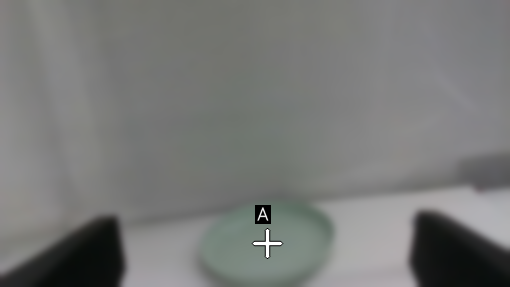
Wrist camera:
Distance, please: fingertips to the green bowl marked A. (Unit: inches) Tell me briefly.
Around 15.8 in, I'd say.
